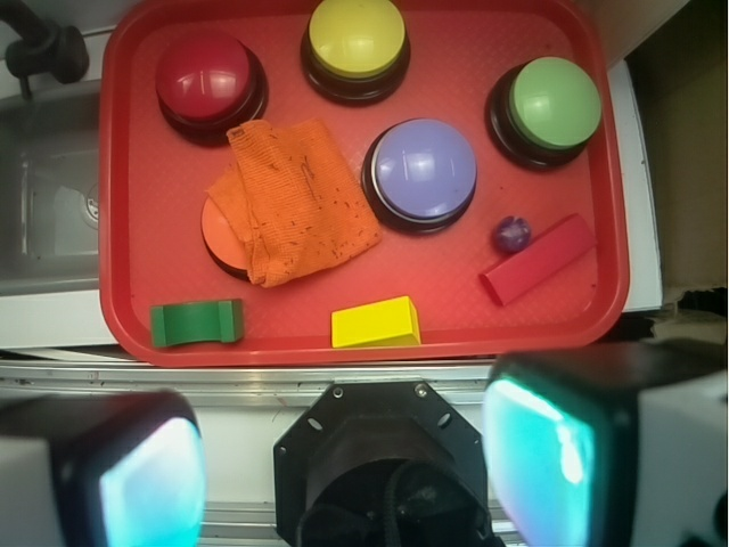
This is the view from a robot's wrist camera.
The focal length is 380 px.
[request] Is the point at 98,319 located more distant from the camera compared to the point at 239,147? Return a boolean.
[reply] true
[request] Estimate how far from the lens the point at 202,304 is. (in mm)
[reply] roughly 277 mm
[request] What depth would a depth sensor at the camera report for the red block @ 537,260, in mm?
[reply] roughly 277 mm
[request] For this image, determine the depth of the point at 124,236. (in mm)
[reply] roughly 292 mm
